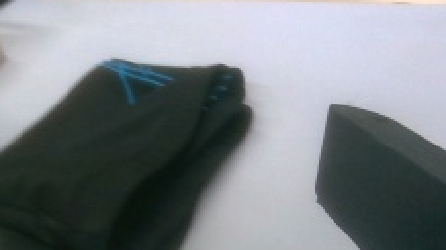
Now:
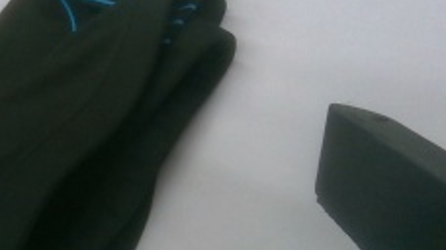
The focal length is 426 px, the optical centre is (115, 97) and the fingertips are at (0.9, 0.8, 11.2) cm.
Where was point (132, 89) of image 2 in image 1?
[182, 136]
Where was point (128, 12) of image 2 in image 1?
[175, 90]
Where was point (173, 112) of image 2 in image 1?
[208, 157]
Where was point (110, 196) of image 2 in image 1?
[164, 207]
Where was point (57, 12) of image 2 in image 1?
[119, 89]
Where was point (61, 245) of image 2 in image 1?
[133, 232]
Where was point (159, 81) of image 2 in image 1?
[199, 134]
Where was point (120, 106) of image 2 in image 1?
[173, 146]
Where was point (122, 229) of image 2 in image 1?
[173, 230]
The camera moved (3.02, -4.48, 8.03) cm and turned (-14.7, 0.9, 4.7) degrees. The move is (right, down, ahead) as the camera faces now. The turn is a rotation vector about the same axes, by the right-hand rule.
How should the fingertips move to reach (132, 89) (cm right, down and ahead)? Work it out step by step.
Same point in image 1: (182, 136)
Lens distortion: small
With the camera's turn undone = (182, 136) rotated by (14.7, -0.9, -4.7) degrees = (174, 21)
Shift in y = 21 - 89 = -68 px
Pixels from centre = 21 - 97 = -76 px
Depth = (focal length * move down - pixels from centre * move ahead) / shift = (426 * (-4.48) - (-76) * 8.03) / (-68) = (-1908.48 - (-610.28)) / (-68) = -1298.2 / (-68) = 19.1 cm
Right of the camera = (x - centre x) * depth / focal length = (132 - 115) * 19.1 / 426 = 0.8 cm
Down from the camera = (y - centre y) * depth / focal length = (89 - 97) * 19.1 / 426 = -0.4 cm
Offset = (right, down, depth) - fingertips = (0.8, -0.4, 19.1) - (0.9, 0.8, 11.2) = (-0.1, -1.2, 7.9) cm
Would the fingertips close on that exact spot? no
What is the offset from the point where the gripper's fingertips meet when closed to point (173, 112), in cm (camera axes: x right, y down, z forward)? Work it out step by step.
Same point in image 1: (208, 157)
Lens distortion: small
With the camera's turn undone = (208, 157) rotated by (14.7, -0.9, -4.7) degrees = (201, 40)
Shift in y = 40 - 112 = -72 px
Pixels from centre = 40 - 97 = -57 px
Depth = (focal length * move down - pixels from centre * move ahead) / shift = (426 * (-4.48) - (-57) * 8.03) / (-72) = (-1908.48 - (-457.71)) / (-72) = -1450.77 / (-72) = 20.1 cm
Right of the camera = (x - centre x) * depth / focal length = (173 - 115) * 20.1 / 426 = 2.7 cm
Down from the camera = (y - centre y) * depth / focal length = (112 - 97) * 20.1 / 426 = 0.7 cm
Offset = (right, down, depth) - fingertips = (2.7, 0.7, 20.1) - (0.9, 0.8, 11.2) = (1.8, -0.1, 8.9) cm
Would the fingertips close on that exact spot? no
